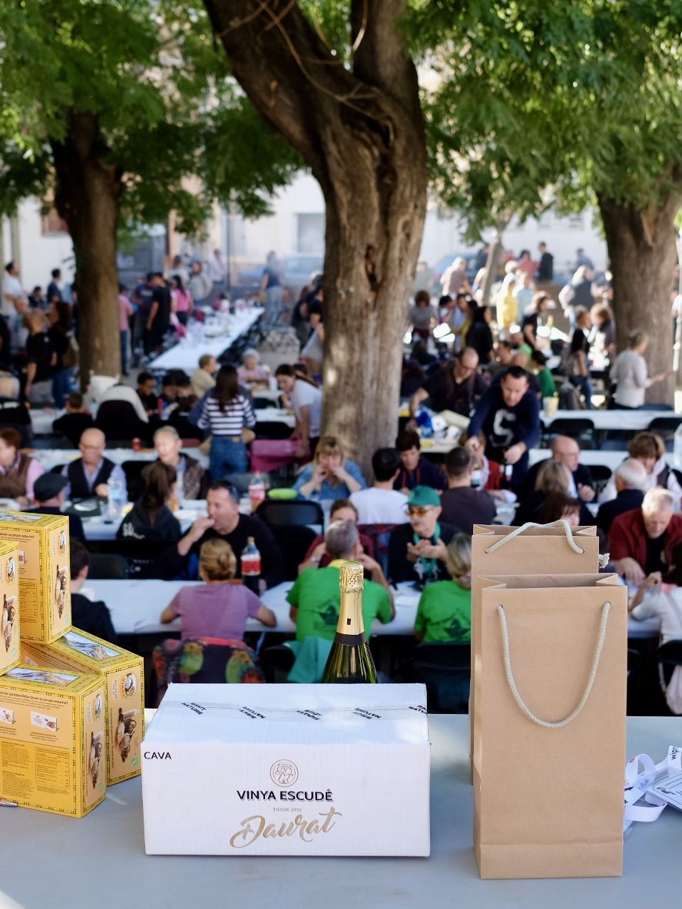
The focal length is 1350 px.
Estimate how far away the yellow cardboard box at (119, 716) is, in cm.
304.7
